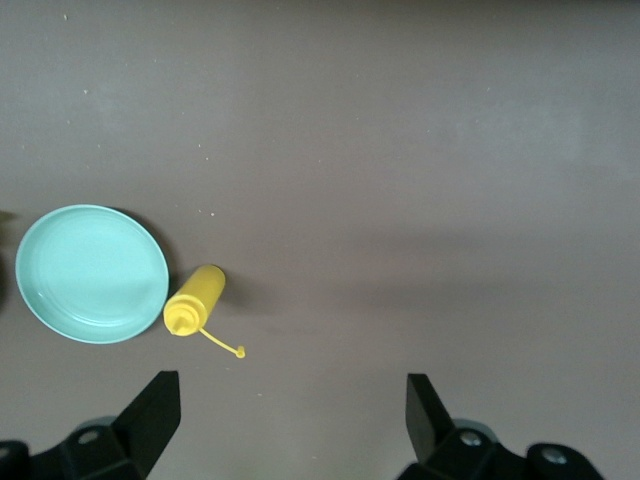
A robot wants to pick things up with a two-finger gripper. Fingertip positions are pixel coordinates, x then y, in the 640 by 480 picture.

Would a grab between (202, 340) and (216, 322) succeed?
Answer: Yes

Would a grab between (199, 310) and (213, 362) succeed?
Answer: No

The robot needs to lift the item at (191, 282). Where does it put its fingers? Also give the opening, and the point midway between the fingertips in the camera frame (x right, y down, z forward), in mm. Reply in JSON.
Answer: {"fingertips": [[177, 282], [190, 336]], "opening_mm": 67, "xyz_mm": [-158, 78, 440]}

